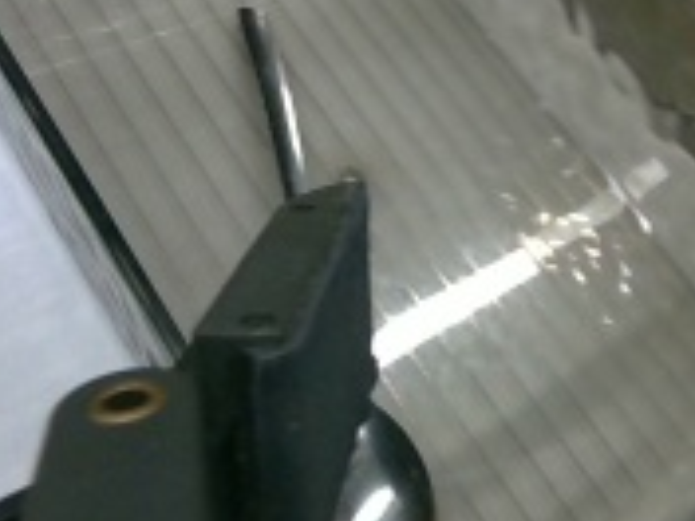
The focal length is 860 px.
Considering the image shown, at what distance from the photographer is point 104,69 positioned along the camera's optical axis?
0.262 meters

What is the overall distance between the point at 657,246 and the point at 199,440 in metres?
0.219

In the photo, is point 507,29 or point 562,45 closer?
point 562,45

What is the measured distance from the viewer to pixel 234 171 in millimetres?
252

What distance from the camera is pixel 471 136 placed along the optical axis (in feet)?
0.879

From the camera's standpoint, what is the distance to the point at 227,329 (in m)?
0.075

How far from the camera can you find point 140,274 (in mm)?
156

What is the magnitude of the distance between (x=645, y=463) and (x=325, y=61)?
0.508 ft

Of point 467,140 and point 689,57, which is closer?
point 689,57

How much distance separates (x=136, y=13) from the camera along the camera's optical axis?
10.74 inches

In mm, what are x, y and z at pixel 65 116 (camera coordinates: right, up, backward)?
(-77, 41, -253)

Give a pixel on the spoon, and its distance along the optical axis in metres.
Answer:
(290, 132), 0.258 metres

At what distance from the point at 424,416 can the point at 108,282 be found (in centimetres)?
8.5

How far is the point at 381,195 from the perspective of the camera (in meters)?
0.255

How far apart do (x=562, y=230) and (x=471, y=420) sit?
0.067m

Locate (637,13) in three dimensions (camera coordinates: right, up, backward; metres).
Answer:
(0.079, 0.068, -0.222)

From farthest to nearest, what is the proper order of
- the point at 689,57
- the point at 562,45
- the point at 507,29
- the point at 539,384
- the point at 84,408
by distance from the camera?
the point at 507,29 → the point at 562,45 → the point at 539,384 → the point at 689,57 → the point at 84,408

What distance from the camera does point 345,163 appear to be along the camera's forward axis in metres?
0.258
